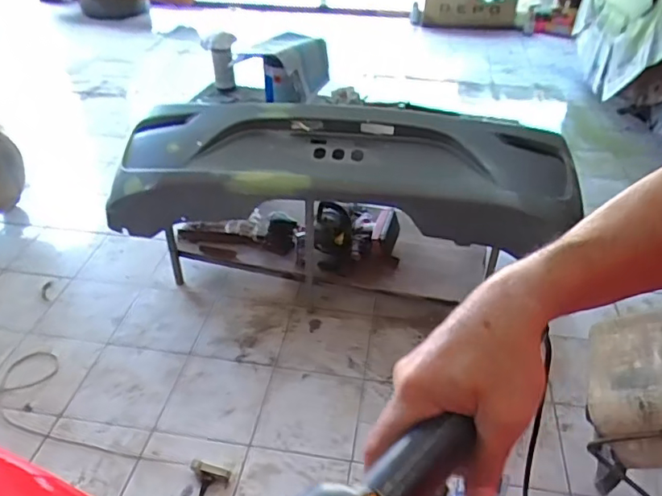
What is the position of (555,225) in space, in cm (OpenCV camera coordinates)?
(67.8, -6.9, 165.0)

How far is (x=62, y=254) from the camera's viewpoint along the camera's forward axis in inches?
92.07

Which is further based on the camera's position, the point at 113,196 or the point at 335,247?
the point at 335,247

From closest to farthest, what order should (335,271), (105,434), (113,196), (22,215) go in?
(105,434)
(113,196)
(335,271)
(22,215)

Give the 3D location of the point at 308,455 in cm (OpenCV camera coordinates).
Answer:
(-6.3, 58.7, 154.6)

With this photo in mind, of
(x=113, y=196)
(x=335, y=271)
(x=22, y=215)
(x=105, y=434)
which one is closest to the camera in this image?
(x=105, y=434)

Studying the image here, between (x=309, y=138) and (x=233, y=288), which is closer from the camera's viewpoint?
(x=309, y=138)

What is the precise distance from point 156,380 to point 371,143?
38.91 inches

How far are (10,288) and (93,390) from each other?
2.326ft

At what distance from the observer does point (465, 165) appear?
152.5 centimetres

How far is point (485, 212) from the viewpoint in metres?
1.53

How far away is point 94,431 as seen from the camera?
158.2cm

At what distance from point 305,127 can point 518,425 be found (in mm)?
1475

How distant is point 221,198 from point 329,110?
0.43 metres

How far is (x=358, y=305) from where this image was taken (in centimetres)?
196.8

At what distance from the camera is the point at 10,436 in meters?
1.57

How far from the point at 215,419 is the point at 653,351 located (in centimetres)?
115.9

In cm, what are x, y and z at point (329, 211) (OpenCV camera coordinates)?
(-0.4, -13.3, 197.8)

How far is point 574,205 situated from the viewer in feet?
5.42

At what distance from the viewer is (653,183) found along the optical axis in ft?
1.26

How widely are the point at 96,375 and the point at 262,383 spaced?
1.782ft

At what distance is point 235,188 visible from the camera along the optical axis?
63.20 inches

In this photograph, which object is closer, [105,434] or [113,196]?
[105,434]
